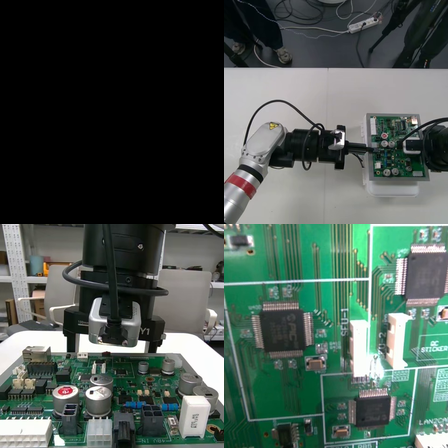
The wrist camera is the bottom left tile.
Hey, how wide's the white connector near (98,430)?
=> 0.5 inches
